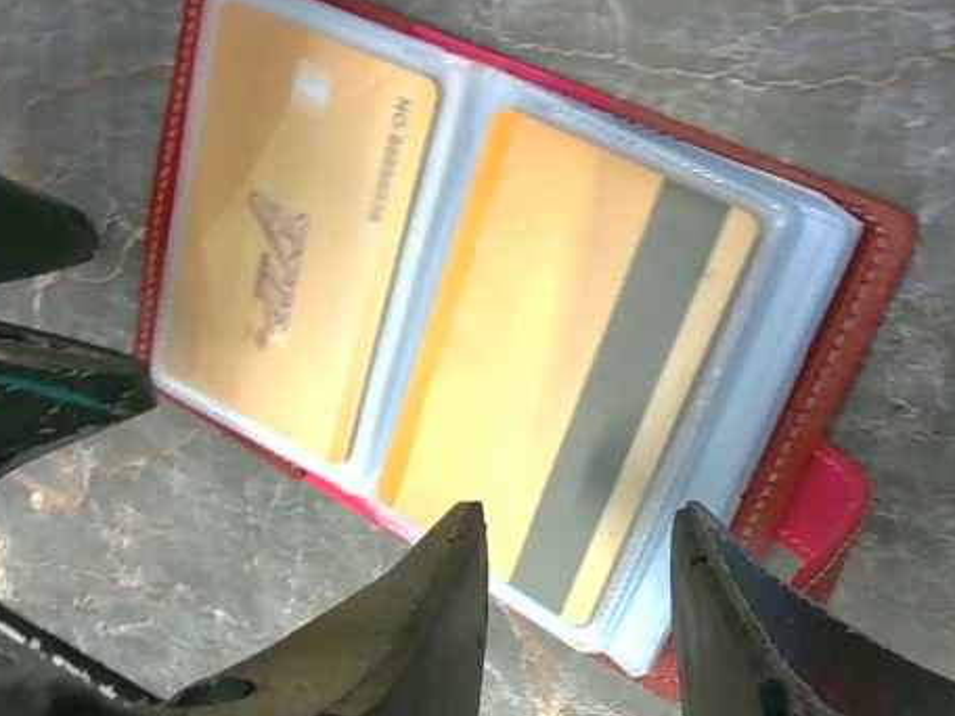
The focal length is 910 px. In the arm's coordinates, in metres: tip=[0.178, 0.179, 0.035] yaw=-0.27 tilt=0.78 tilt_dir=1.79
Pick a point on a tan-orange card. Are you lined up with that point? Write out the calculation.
Tan-orange card: at (313, 112)
Where the gripper would land if lowered vertically: (626, 486)
Gap right in the picture ≈ -0.067 m
Gap up in the picture ≈ 0.069 m
Picture right, in the arm's axes = (cos(yaw), sin(yaw)) = (cos(-0.27), sin(-0.27)) = (0.964, -0.267)
Picture up, in the arm's axes = (-sin(yaw), cos(yaw)) = (0.267, 0.964)
Move = gap right · picture right + gap up · picture up = -0.067 · (0.964, -0.267) + 0.069 · (0.267, 0.964) = (-0.046, 0.084) m
Target = tip + move = (0.178, 0.179) + (-0.046, 0.084) = (0.132, 0.263) m
Length of the move = √((-0.046)² + 0.084²) = 0.096 m
Lined up (within 0.02 m)? 0.096 ≥ 0.02, so no
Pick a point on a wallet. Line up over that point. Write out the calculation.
Wallet: at (509, 300)
Where the gripper would land if lowered vertically: (626, 486)
Gap right in the picture ≈ -0.024 m
Gap up in the picture ≈ 0.033 m
Picture right, in the arm's axes = (cos(yaw), sin(yaw)) = (cos(-0.27), sin(-0.27)) = (0.964, -0.267)
Picture up, in the arm's axes = (-sin(yaw), cos(yaw)) = (0.267, 0.964)
Move = gap right · picture right + gap up · picture up = -0.024 · (0.964, -0.267) + 0.033 · (0.267, 0.964) = (-0.014, 0.038) m
Target = tip + move = (0.178, 0.179) + (-0.014, 0.038) = (0.164, 0.217) m
Length of the move = √((-0.014)² + 0.038²) = 0.040 m
Lined up already (within 0.02 m)? 0.040 ≥ 0.02, so no
